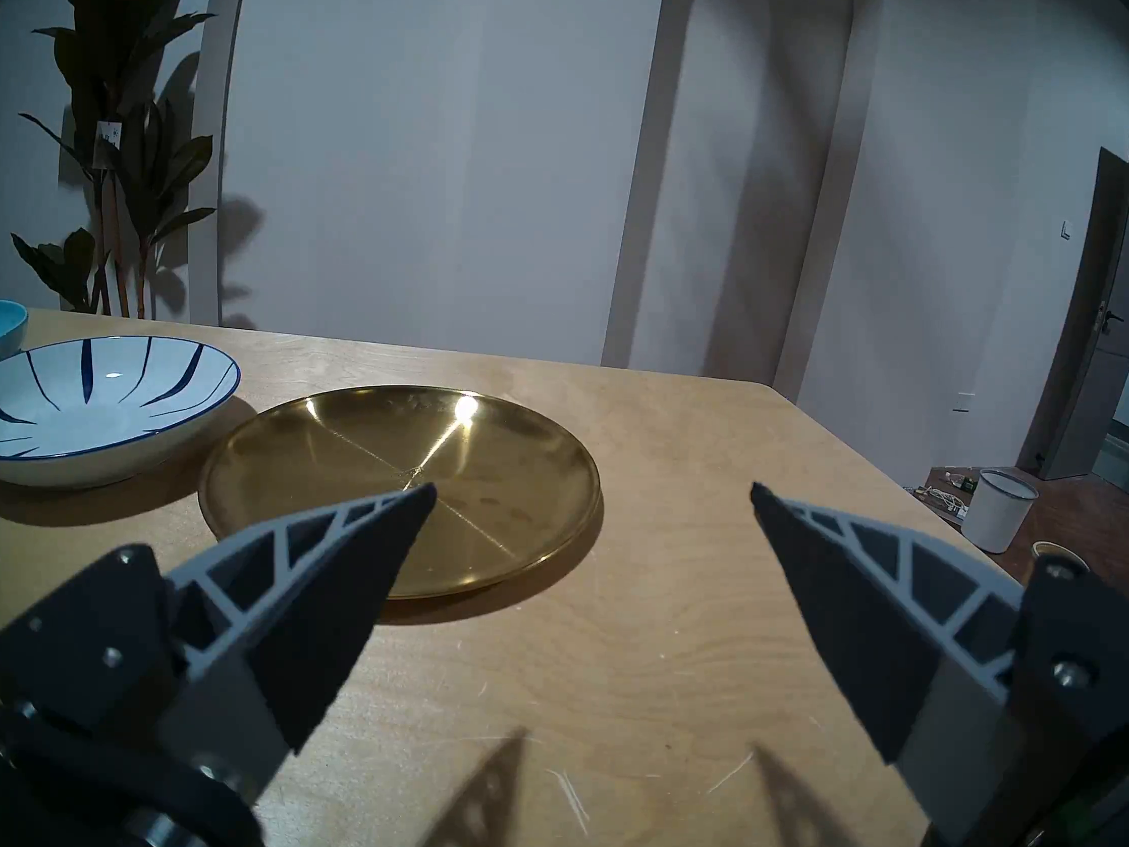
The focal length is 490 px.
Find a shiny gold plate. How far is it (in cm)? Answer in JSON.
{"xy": [399, 462], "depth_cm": 31.0}
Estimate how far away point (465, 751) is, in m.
0.15
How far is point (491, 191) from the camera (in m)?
1.42
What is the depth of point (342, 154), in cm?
148.1
